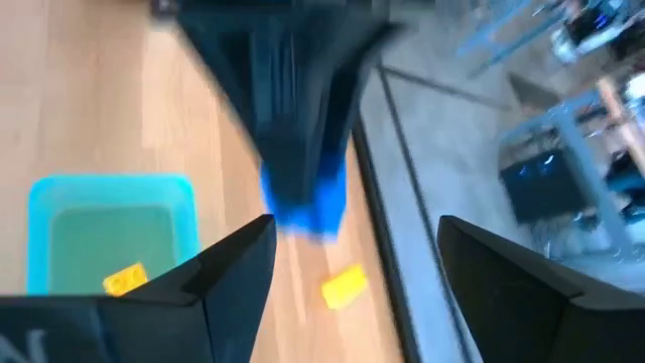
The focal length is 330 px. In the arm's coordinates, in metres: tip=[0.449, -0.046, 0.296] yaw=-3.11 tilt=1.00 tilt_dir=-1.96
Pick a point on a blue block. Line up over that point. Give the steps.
Blue block: pixel (328, 205)
Going straight down, the gripper lands at: (171, 324)
Offset right in the picture ≈ 0.005 m
Offset up in the picture ≈ 0.022 m
Picture right, in the arm's axes = (cos(yaw), sin(yaw)) = (cos(-3.11), sin(-3.11)) = (-1.000, -0.032)
Picture up, in the arm's axes = (-sin(yaw), cos(yaw)) = (0.032, -1.000)
Move = offset right × picture right + offset up × picture up = 0.005 × (-1.000, -0.032) + 0.022 × (0.032, -1.000) = (-0.004, -0.022) m
Target = tip + move = (0.449, -0.046) + (-0.004, -0.022) = (0.445, -0.068) m
Distance to move = √((-0.004)² + (-0.022)²) = 0.022 m
Lined up before the move (within 0.02 m)? 0.022 ≥ 0.02, so no
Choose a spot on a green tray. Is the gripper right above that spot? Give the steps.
Green tray: pixel (106, 227)
Going straight down, the gripper lands at: (171, 324)
Offset right in the picture ≈ -0.083 m
Offset up in the picture ≈ 0.086 m
Picture right, in the arm's axes = (cos(yaw), sin(yaw)) = (cos(-3.11), sin(-3.11)) = (-1.000, -0.032)
Picture up, in the arm's axes = (-sin(yaw), cos(yaw)) = (0.032, -1.000)
Move = offset right × picture right + offset up × picture up = -0.083 × (-1.000, -0.032) + 0.086 × (0.032, -1.000) = (0.086, -0.083) m
Target = tip + move = (0.449, -0.046) + (0.086, -0.083) = (0.535, -0.129) m
Distance to move = √(0.086² + (-0.083)²) = 0.120 m
Lined up (within 0.02 m)? 0.120 ≥ 0.02, so no
